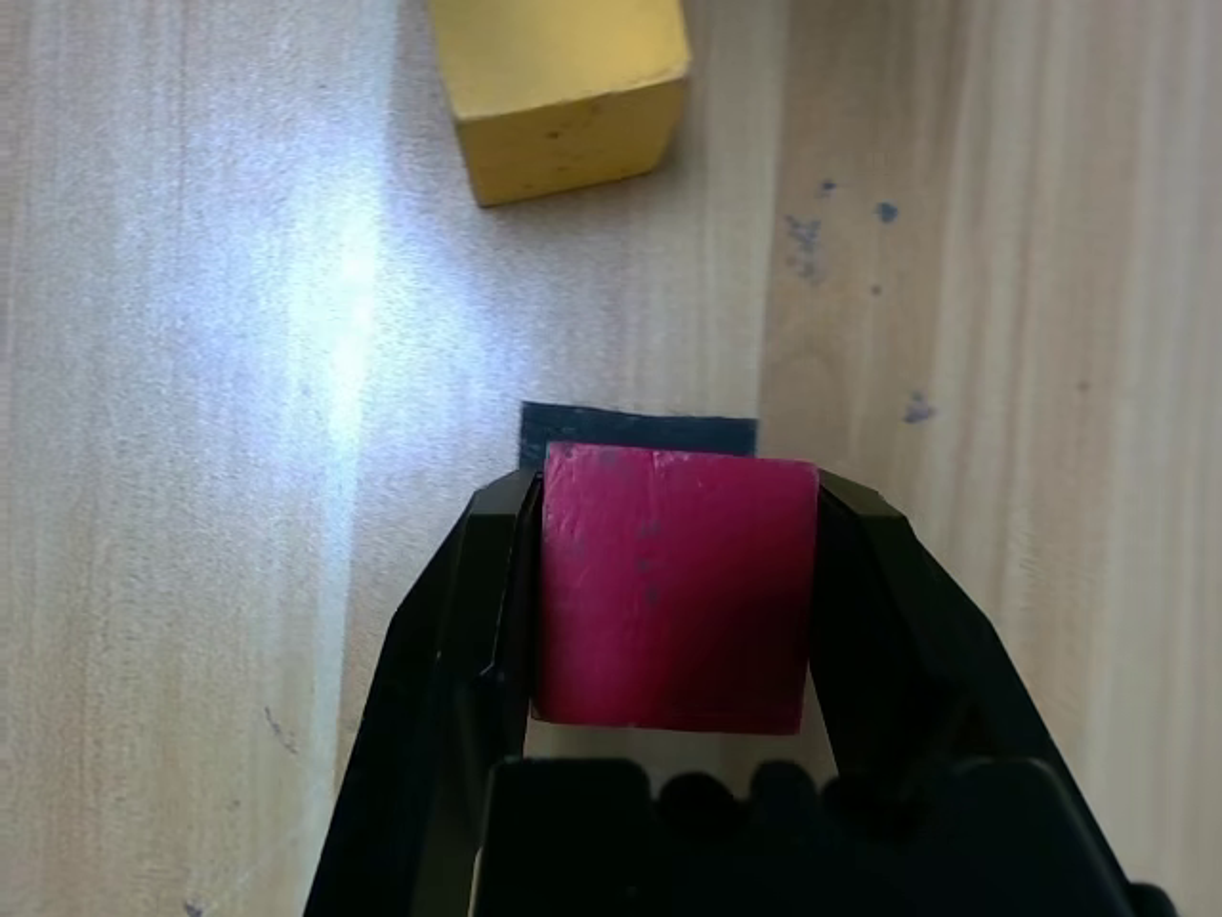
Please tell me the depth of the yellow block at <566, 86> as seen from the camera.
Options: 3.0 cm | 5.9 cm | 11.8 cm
11.8 cm
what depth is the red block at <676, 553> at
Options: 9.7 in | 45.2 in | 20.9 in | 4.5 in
4.5 in
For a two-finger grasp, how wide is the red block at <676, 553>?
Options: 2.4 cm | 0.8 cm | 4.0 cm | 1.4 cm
4.0 cm
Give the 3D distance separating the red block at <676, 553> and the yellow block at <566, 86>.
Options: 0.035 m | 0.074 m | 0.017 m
0.074 m
